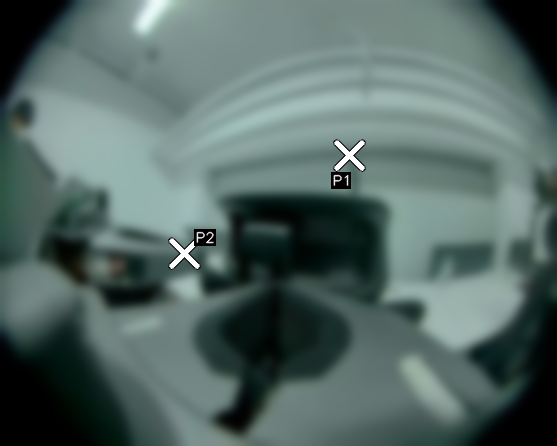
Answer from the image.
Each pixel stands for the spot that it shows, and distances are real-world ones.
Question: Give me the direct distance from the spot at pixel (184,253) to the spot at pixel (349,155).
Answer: 1.279 m.

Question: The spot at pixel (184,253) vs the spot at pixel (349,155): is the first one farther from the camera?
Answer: No.

